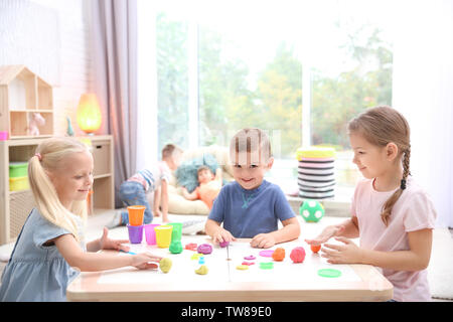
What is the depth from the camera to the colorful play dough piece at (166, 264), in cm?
115.7
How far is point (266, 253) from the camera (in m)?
1.33
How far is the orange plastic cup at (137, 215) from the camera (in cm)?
150.2
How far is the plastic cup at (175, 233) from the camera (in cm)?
146.6
